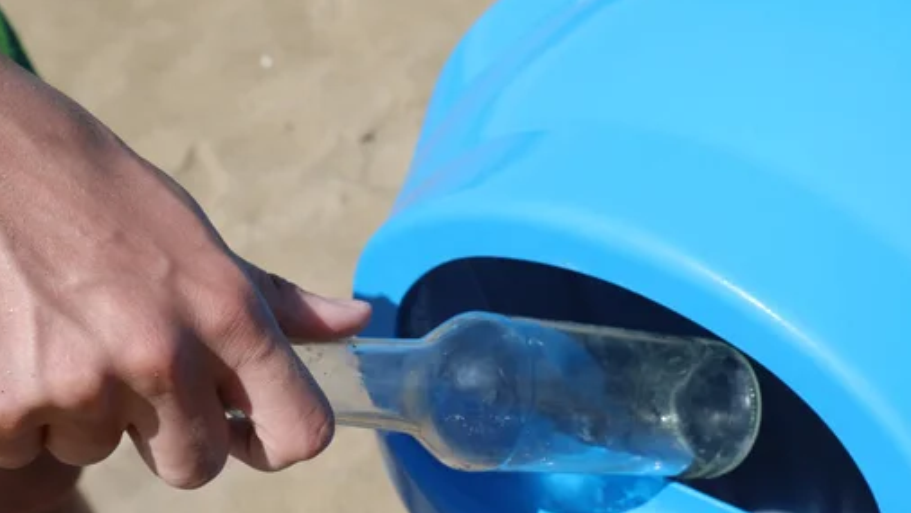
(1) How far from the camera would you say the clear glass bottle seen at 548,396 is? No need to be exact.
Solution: Approximately 88 cm.
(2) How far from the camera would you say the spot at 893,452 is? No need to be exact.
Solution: Approximately 75 cm.
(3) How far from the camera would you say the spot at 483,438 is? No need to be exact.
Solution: Approximately 86 cm.
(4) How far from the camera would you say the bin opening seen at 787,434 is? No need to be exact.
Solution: Approximately 96 cm.
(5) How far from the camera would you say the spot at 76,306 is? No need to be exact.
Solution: Approximately 72 cm.
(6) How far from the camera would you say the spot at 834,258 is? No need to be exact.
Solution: Approximately 77 cm.
